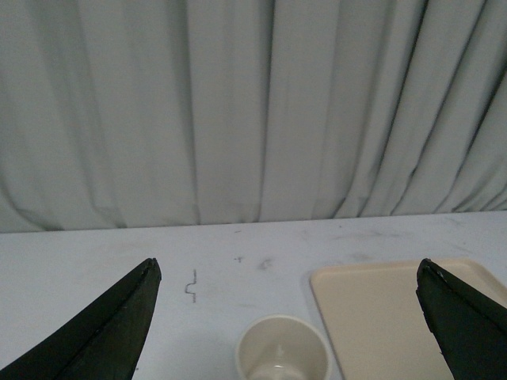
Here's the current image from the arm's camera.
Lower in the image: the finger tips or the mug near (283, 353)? the mug near (283, 353)
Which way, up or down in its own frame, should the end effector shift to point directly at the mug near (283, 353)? down
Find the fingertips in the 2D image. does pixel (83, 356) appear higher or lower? lower
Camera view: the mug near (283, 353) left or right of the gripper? right
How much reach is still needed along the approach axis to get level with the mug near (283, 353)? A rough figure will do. ~0.15 m
